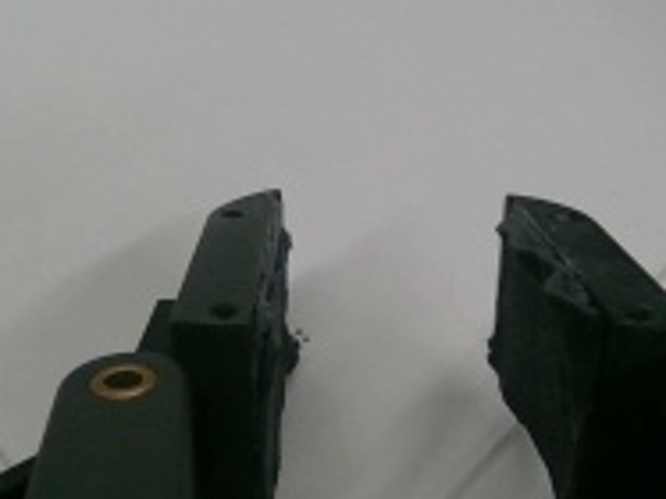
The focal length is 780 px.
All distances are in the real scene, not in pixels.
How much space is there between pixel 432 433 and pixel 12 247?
2.47 inches

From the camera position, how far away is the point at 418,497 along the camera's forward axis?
0.325ft

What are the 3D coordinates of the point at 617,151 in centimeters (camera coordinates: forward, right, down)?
(15.8, 5.8, -2.0)

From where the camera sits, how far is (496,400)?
0.099 meters

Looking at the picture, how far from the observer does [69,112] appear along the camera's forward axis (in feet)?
0.413

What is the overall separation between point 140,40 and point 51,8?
1.7 centimetres

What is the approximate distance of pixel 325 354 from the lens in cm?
10.7

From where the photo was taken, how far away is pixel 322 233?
12.1 centimetres

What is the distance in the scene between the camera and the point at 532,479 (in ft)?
0.314

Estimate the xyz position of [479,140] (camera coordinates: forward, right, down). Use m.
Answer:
(0.149, 0.028, -0.021)

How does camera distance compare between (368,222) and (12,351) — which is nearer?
(12,351)

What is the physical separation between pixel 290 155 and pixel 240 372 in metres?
0.068

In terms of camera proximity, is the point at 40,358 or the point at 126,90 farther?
the point at 126,90

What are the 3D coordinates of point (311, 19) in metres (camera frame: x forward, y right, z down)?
(0.161, -0.005, -0.048)

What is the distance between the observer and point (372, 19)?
0.167m

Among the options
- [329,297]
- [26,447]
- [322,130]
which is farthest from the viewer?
[322,130]

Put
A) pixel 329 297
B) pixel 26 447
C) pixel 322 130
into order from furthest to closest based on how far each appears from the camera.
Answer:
1. pixel 322 130
2. pixel 329 297
3. pixel 26 447

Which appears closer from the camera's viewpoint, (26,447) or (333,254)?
(26,447)

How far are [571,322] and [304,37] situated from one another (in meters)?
0.097

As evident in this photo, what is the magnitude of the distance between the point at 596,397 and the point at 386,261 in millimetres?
52

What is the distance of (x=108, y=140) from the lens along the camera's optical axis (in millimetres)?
124

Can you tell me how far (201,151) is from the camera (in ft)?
0.422

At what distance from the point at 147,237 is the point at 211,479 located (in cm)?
4.8
